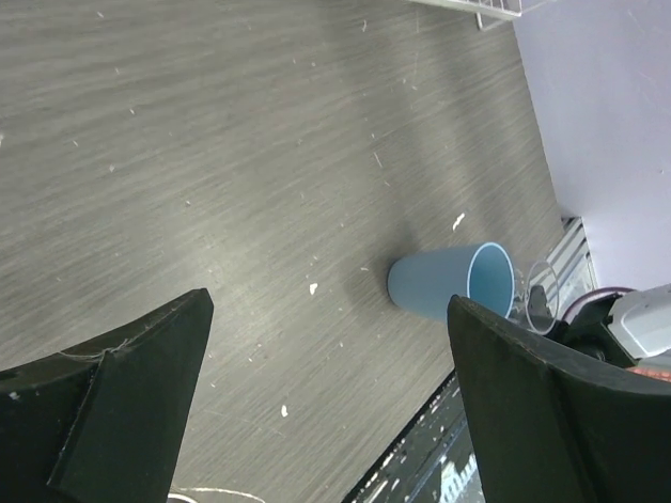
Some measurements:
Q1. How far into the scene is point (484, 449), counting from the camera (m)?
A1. 0.112 m

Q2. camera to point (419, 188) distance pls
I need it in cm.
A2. 47.3 cm

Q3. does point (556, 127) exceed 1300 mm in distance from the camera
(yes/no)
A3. no

